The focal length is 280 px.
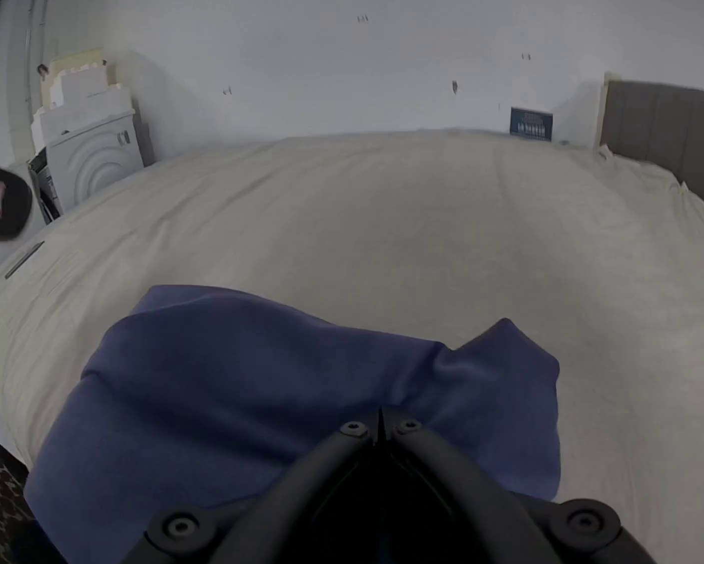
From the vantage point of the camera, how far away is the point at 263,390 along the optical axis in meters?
0.119

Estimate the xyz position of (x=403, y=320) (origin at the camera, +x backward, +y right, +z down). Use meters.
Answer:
(-0.174, 0.032, 0.024)

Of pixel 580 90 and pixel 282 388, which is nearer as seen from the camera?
pixel 282 388

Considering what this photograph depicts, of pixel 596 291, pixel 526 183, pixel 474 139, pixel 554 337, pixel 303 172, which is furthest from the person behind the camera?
pixel 474 139

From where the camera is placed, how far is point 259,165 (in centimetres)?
56.3

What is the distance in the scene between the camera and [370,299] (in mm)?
194

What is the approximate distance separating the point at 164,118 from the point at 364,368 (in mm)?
1753

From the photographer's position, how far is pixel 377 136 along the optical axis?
2.544 ft

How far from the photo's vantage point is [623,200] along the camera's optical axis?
11.28 inches

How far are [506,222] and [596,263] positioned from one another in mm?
101

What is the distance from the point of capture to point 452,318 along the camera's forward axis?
17.1cm

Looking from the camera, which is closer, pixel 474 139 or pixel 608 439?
pixel 608 439

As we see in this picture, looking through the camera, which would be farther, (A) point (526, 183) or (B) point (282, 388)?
(A) point (526, 183)

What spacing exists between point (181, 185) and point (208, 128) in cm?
91.9

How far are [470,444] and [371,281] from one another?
135 mm

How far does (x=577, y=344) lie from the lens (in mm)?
137

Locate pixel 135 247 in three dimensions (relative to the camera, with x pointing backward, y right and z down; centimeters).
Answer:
(-31.2, -29.1, -4.5)

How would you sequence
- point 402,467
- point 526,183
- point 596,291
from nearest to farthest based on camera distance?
point 402,467 → point 596,291 → point 526,183

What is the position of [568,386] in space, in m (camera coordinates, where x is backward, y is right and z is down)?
(-0.118, 0.117, 0.058)

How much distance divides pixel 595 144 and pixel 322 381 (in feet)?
4.214

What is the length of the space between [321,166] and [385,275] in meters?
0.349

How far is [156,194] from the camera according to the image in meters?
0.520

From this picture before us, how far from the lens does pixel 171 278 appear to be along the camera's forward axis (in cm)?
24.3
